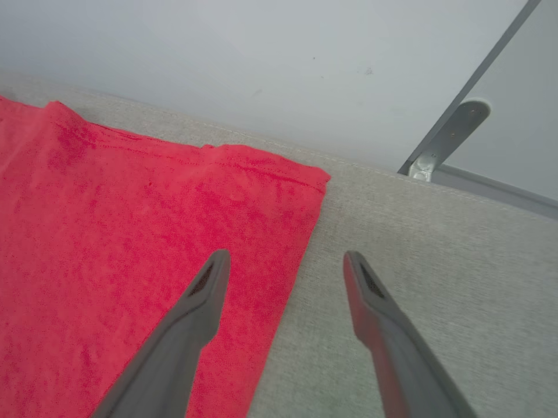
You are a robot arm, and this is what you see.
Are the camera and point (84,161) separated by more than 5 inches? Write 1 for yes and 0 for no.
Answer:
1
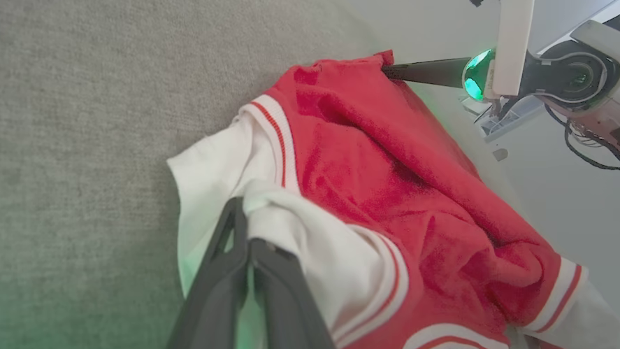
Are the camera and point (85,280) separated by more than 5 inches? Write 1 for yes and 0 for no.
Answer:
0
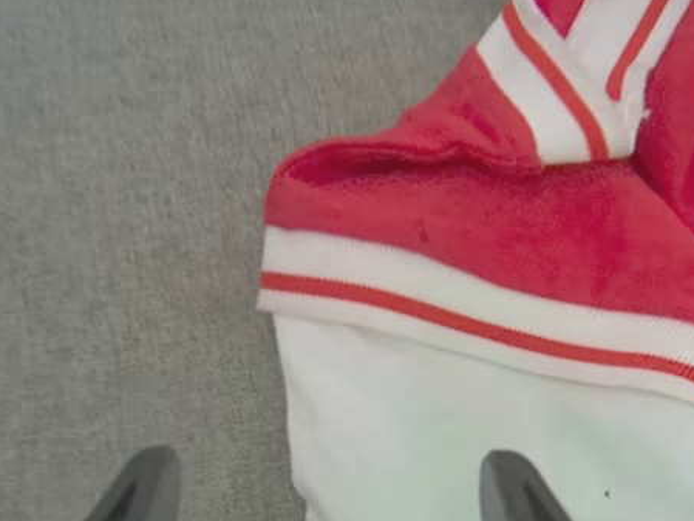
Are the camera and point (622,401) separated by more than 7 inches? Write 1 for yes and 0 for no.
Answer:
0
